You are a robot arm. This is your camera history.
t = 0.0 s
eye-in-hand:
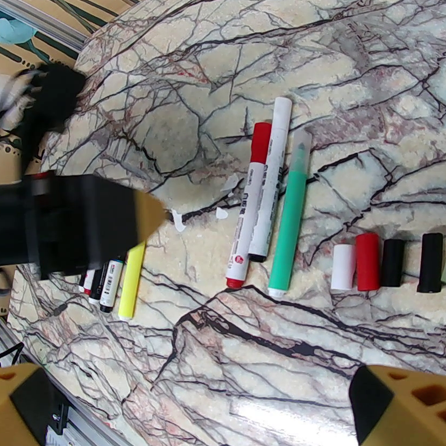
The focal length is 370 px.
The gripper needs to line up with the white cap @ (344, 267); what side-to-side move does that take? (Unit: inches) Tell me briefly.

3.6 inches to the right or so.

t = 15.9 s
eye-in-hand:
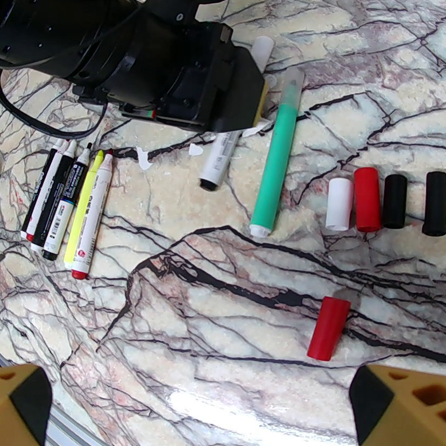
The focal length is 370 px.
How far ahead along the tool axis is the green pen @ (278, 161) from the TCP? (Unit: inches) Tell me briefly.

Roughly 6.7 inches ahead of the tips.

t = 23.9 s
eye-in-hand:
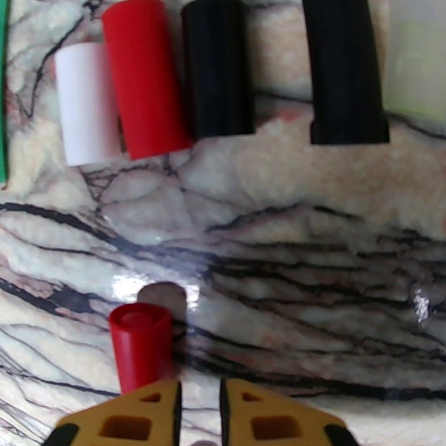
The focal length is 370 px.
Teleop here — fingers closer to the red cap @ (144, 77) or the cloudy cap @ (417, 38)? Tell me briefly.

Should be the red cap.

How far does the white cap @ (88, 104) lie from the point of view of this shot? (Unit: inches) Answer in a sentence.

I'd estimate 3.3 inches.

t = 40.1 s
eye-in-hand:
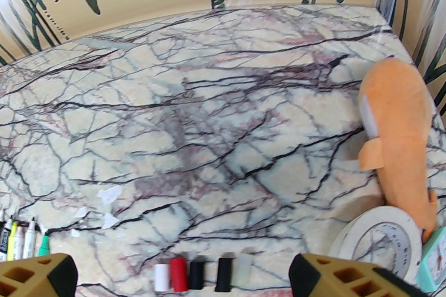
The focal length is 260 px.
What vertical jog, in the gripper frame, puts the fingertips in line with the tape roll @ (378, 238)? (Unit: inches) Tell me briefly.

Just 4.6 inches down.

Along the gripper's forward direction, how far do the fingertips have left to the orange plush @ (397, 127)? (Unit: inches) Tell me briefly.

4.5 inches along the approach axis.

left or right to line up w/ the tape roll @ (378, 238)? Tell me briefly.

Confirmed: right.

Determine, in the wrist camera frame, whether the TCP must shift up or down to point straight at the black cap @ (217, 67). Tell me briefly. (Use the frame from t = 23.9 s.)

Up, in its own frame.

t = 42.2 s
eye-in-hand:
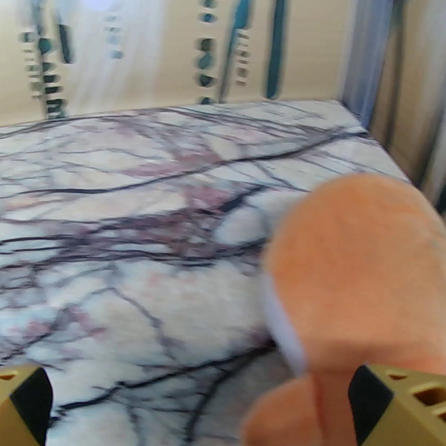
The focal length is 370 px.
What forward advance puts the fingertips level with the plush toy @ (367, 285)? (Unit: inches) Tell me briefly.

1.6 inches from the fingertips.

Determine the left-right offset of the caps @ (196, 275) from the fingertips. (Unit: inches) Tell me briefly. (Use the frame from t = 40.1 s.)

About 0.4 inches to the right, I think.

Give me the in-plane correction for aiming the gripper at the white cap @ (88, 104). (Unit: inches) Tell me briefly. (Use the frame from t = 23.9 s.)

Just 1.2 inches to the left and 2.5 inches up.

